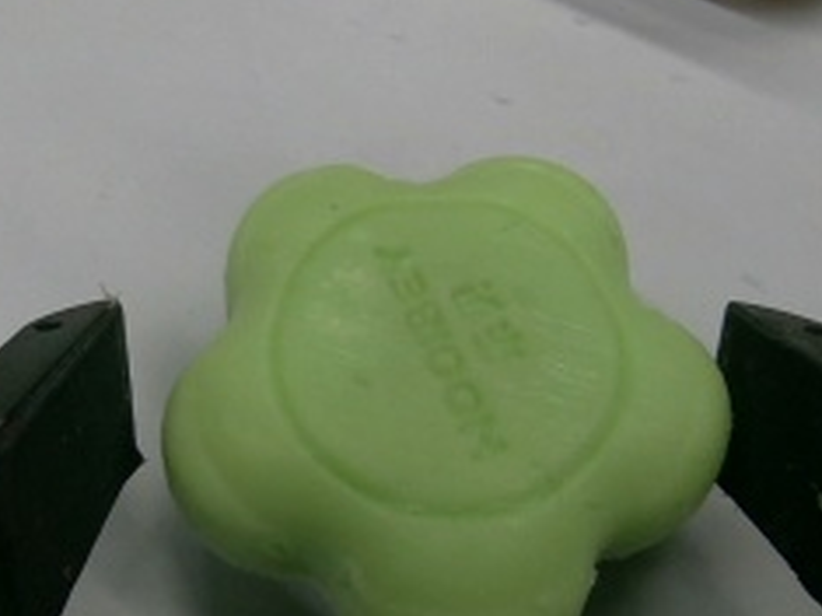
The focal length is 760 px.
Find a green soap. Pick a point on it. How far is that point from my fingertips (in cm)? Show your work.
Where the fingertips would meet: pixel (412, 358), depth ~ 11.2 cm
Green soap: pixel (449, 404), depth ~ 7.9 cm
Ahead = object depth - fingertip depth = 7.9 - 11.2 = -3.3 cm
Right of the fingertips ~ 0.1 cm
Down from the fingertips ~ 0.3 cm
Distance = sqrt(ahead**2 + right**2 + down**2) = sqrt((-3.3)**2 + 0.1**2 + 0.3**2) = 3.3 cm
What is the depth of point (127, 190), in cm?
13.6
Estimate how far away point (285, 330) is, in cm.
8.3
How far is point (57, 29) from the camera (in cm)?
15.5
